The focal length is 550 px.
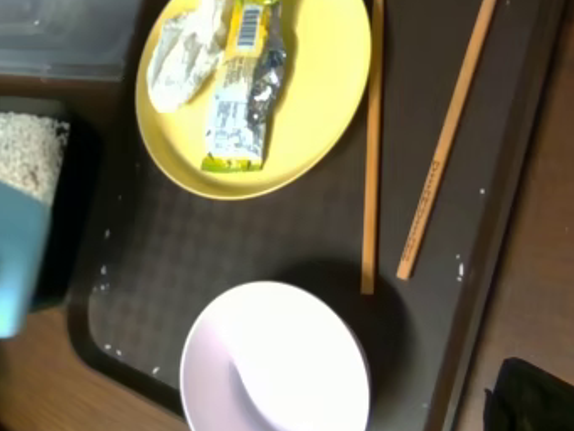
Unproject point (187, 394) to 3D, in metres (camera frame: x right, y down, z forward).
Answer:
(-0.063, 0.112, 0.337)

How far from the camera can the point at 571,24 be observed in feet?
1.054

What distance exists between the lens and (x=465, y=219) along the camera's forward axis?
32.8cm

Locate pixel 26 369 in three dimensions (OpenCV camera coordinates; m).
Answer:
(-0.231, 0.137, 0.457)

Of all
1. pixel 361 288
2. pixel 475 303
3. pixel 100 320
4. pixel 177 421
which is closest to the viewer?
pixel 475 303

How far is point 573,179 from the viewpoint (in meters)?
0.312

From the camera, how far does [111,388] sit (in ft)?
1.367

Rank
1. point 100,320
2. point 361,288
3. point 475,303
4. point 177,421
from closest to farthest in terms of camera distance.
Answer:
point 475,303, point 361,288, point 177,421, point 100,320

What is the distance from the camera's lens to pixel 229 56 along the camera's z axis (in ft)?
1.250

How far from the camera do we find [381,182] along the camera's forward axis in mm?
350

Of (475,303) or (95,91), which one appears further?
(95,91)

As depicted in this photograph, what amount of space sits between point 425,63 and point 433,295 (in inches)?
5.54

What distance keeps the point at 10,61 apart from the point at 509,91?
437 mm

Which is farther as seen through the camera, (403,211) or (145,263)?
(145,263)

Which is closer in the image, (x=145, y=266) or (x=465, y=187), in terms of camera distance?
(x=465, y=187)

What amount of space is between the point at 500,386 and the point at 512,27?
283 millimetres

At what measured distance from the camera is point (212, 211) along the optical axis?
1.301 feet

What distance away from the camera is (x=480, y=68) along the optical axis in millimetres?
335

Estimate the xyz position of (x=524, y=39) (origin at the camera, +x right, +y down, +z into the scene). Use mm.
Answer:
(132, -99, 327)

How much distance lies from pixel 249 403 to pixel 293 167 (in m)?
0.158

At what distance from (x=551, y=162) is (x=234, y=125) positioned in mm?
190

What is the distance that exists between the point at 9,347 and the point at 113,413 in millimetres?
135

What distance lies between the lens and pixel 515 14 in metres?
0.330
